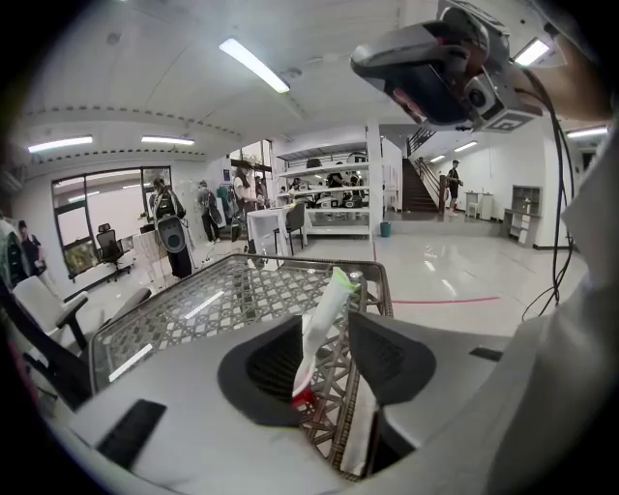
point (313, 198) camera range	289.0 cm.
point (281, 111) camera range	212.2 cm.
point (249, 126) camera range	242.8 cm.
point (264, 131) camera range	272.2 cm.
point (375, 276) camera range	39.8 cm.
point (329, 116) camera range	240.3 cm.
